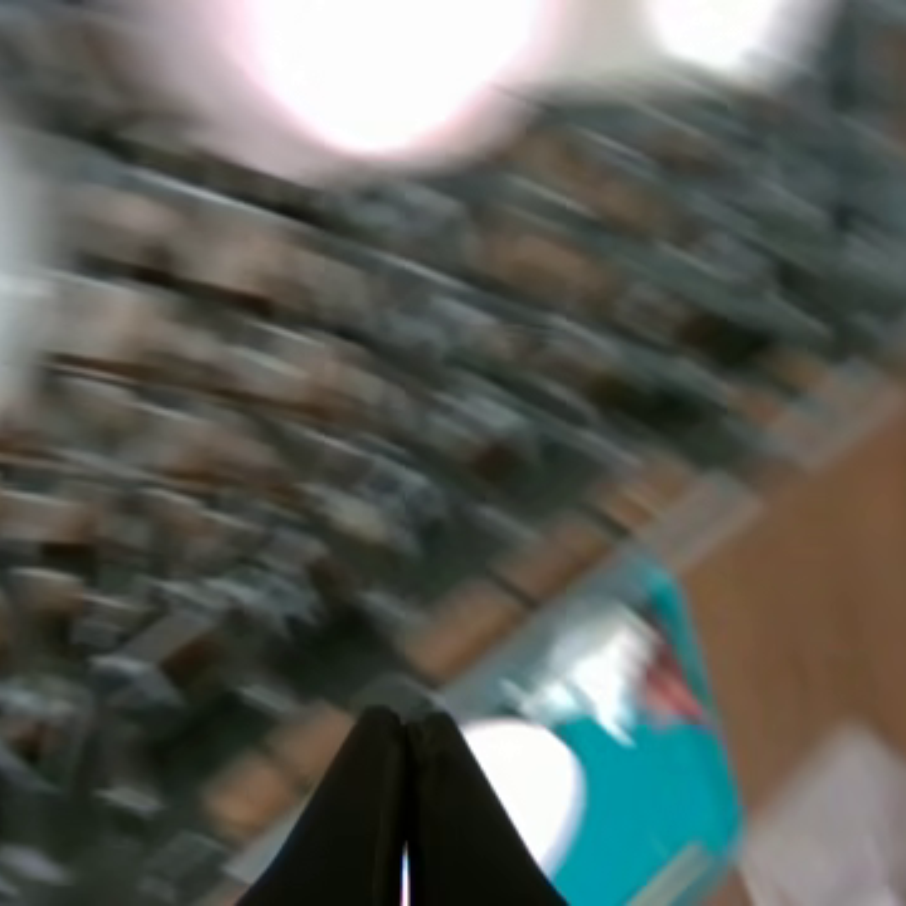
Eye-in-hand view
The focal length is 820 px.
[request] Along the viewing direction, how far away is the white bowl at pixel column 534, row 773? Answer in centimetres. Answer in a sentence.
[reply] From the viewpoint of this photo, the white bowl at pixel column 534, row 773 is 52.7 cm away.
